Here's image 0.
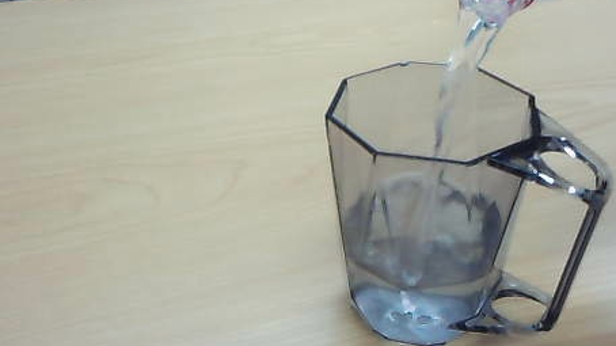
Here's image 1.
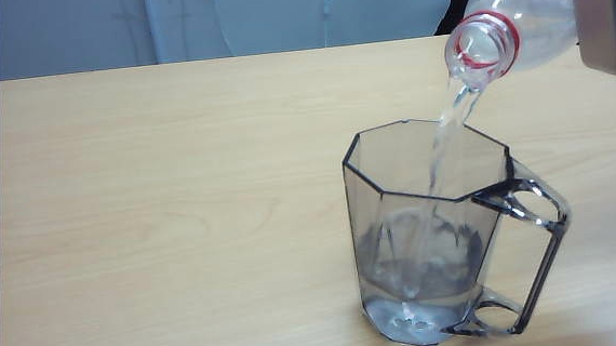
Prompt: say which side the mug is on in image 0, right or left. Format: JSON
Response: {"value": "right"}

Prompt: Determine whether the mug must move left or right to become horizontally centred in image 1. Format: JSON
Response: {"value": "left"}

